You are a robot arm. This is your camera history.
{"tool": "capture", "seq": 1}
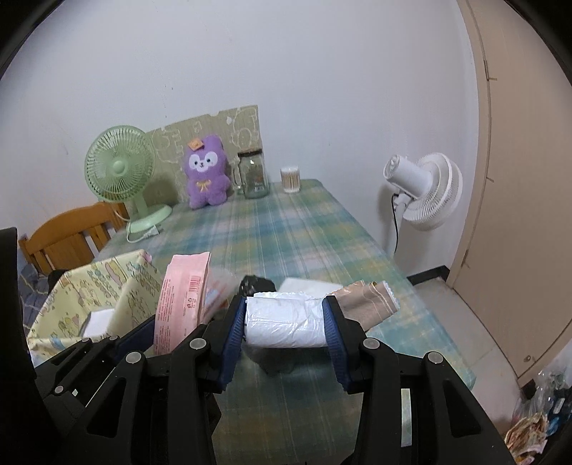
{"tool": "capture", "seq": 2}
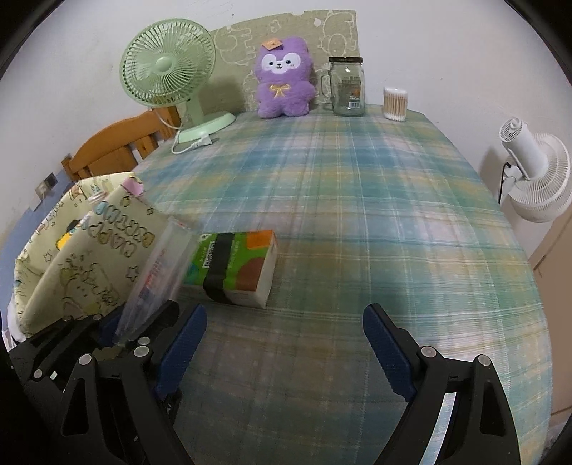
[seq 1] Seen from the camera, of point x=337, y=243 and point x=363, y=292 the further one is point x=337, y=243.
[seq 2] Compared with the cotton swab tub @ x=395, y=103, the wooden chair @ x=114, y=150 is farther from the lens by 302 mm.
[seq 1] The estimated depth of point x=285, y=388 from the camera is 190 mm.
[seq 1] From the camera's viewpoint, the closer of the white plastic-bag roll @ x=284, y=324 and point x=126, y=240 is the white plastic-bag roll @ x=284, y=324.
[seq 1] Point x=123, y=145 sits 416 mm from the camera.
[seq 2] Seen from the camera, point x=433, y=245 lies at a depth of 166 mm.
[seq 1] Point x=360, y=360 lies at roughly 71 mm from the camera.
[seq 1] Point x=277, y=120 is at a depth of 633 mm.
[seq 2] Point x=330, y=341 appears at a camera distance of 134 mm.
